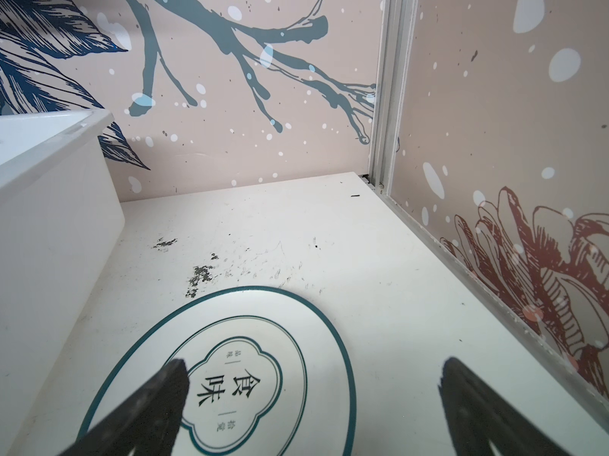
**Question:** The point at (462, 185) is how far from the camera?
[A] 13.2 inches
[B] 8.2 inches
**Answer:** A

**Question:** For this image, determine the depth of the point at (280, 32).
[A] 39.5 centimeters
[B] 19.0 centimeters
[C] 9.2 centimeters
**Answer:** A

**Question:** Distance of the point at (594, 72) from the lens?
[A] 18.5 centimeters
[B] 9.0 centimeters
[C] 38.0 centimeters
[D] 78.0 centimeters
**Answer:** A

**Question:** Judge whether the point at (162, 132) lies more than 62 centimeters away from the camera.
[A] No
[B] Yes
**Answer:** A

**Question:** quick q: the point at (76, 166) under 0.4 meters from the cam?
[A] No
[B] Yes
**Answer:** B

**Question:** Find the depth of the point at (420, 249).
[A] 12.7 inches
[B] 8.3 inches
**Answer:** A

